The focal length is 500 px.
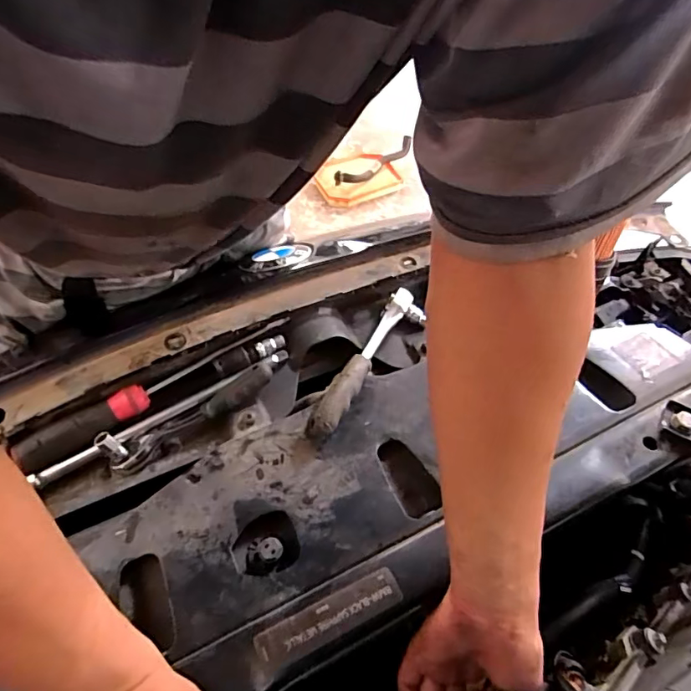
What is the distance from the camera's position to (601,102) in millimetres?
184

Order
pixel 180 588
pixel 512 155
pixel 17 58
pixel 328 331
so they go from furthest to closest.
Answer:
pixel 328 331 > pixel 180 588 > pixel 512 155 > pixel 17 58

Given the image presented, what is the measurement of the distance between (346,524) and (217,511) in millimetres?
100

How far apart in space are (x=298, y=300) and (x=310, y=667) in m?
0.33

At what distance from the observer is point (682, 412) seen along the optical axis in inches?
16.81

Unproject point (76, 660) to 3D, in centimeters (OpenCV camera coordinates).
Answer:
(-12.8, 15.2, 24.0)

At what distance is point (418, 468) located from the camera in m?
0.43

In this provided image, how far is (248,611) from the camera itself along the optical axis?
33.7 centimetres

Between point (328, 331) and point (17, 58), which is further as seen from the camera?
point (328, 331)

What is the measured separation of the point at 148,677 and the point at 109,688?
0.070ft

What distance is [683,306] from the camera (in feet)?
1.96

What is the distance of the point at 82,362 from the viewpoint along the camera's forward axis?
46.5 centimetres

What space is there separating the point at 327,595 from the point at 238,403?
0.19 m

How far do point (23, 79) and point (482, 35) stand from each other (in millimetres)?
159

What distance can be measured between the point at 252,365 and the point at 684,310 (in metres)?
0.52

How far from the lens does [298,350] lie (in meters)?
0.49

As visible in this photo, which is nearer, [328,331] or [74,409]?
[74,409]

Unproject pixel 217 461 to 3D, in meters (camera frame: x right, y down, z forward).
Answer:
(-0.105, 0.098, 0.417)

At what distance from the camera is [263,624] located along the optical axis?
0.33 metres

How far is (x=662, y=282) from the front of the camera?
0.64m

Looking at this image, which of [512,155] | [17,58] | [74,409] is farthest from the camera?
[74,409]

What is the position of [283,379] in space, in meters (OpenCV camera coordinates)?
(-0.059, 0.035, 0.485)

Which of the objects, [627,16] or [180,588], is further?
[180,588]
